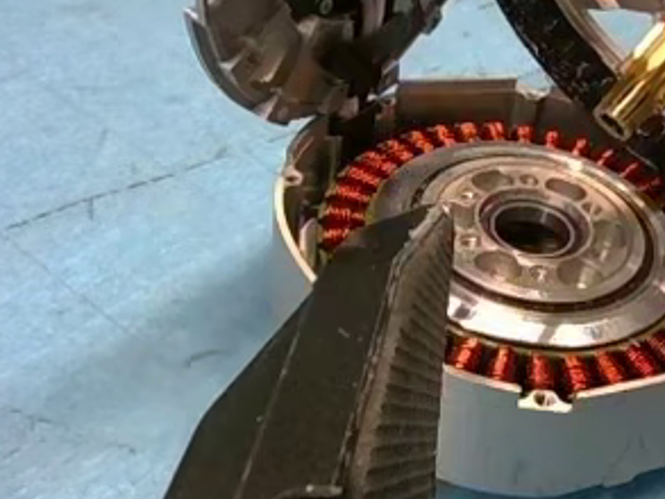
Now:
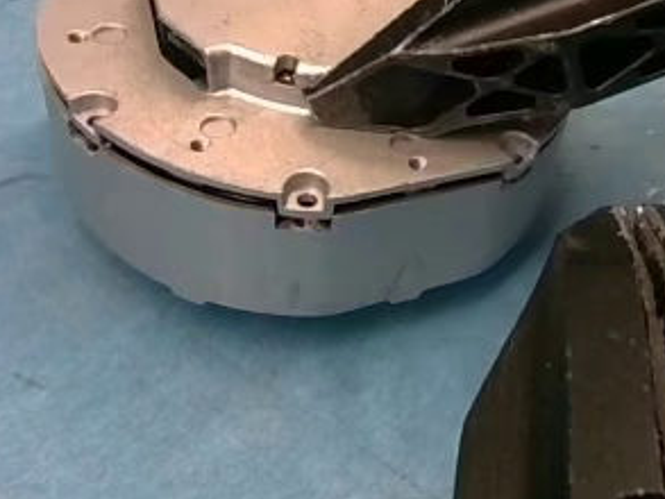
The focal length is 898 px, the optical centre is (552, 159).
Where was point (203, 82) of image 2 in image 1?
moved
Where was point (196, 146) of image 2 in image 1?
moved
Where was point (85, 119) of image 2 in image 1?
moved
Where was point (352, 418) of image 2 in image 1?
out of view
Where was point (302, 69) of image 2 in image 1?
moved
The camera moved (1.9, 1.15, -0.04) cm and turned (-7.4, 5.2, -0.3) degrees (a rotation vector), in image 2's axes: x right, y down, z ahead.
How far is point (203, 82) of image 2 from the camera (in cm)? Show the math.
Match in image 1: it moved, so can't triangulate
Estimated depth ~ 14.1 cm
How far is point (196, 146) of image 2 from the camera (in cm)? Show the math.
Match in image 1: it moved, so can't triangulate
Estimated depth ~ 13.3 cm
